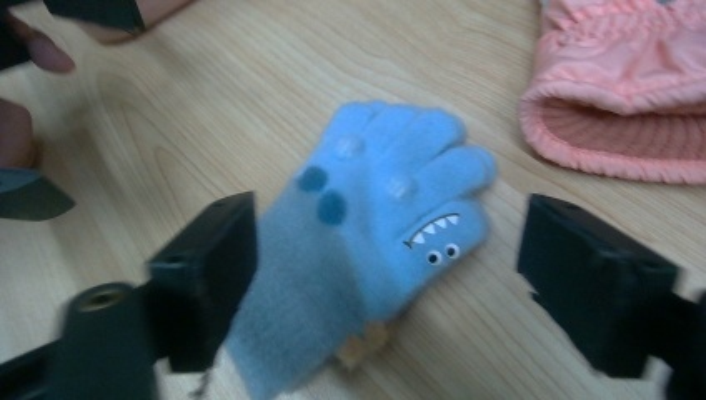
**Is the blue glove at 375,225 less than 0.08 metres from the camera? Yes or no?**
No

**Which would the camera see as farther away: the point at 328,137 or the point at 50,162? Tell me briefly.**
Looks like the point at 50,162.

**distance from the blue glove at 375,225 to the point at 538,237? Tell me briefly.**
About 0.074 metres.

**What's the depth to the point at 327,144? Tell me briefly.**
Roughly 0.175 metres.

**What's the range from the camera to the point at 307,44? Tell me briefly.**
Close to 0.224 metres.

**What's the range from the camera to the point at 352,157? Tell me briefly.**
0.169 metres.

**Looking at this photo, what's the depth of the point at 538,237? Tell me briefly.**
Looks like 0.087 metres.

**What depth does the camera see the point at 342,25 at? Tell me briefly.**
The depth is 0.227 metres.

